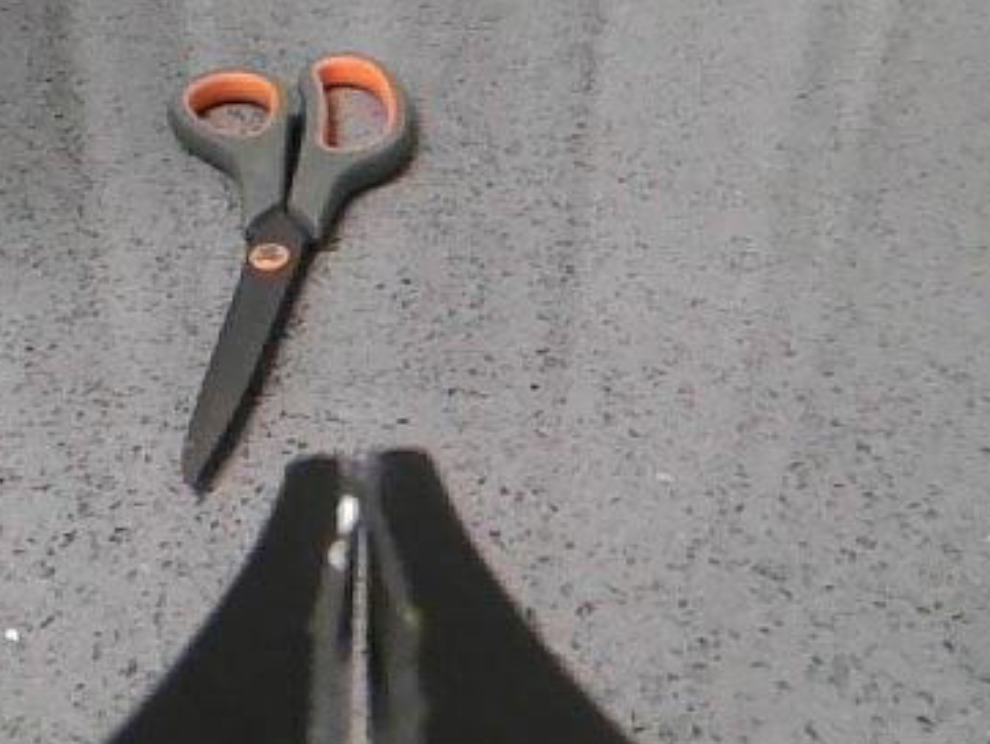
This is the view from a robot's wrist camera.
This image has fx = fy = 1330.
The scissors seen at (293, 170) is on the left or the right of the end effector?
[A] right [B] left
[B] left
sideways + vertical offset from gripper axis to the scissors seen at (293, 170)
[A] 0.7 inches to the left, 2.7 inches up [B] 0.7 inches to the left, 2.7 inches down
[B] 0.7 inches to the left, 2.7 inches down
